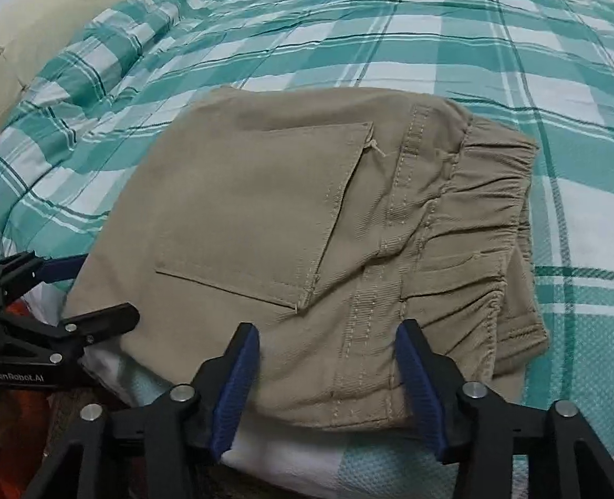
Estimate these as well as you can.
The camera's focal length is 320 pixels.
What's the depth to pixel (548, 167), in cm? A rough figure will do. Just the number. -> 17
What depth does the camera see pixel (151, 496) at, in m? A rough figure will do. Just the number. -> 0.04
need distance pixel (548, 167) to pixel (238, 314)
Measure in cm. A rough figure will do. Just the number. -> 22
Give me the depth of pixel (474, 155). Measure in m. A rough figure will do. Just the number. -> 0.15
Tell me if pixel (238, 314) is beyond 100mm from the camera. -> yes
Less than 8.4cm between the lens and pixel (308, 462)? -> no
